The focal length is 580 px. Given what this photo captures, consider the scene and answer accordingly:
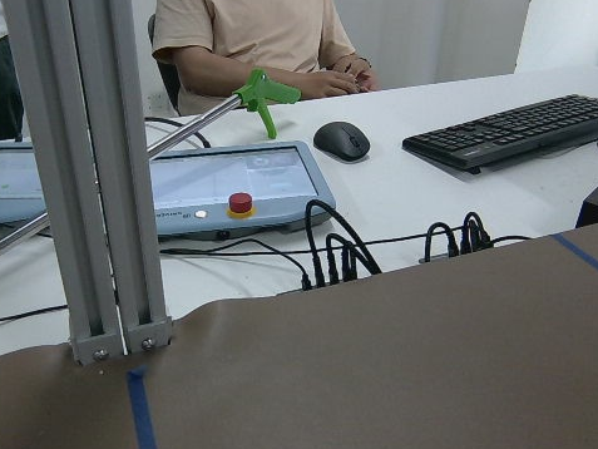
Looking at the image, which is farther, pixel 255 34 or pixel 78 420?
pixel 255 34

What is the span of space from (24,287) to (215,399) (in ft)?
1.21

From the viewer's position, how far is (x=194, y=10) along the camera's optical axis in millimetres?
1441

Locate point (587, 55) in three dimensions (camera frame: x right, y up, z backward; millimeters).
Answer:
(1061, 623, -2201)

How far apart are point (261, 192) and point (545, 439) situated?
1.618 ft

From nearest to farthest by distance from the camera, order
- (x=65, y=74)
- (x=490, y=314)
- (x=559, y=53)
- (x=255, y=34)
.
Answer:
1. (x=65, y=74)
2. (x=490, y=314)
3. (x=255, y=34)
4. (x=559, y=53)

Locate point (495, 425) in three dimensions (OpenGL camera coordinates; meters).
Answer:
(0.122, -0.125, -0.367)

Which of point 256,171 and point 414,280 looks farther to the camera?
point 256,171

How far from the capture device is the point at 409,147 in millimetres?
968

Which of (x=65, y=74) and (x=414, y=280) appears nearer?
(x=65, y=74)

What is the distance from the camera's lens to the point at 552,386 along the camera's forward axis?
0.40m

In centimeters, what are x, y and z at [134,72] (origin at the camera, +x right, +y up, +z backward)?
(-8.9, 8.3, -31.0)

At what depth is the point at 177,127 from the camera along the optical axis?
1.04 meters

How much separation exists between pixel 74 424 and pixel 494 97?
1.09 metres

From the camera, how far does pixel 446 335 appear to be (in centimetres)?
43.7

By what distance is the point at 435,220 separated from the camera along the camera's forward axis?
0.78 meters

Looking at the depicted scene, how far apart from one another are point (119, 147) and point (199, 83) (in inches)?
45.49

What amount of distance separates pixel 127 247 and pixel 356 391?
177 mm

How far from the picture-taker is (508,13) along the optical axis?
203.7 centimetres

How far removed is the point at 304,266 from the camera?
0.69 m

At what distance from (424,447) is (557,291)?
0.680ft

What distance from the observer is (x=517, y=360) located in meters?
0.42

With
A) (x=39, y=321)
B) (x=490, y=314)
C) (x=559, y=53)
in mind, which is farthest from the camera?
(x=559, y=53)
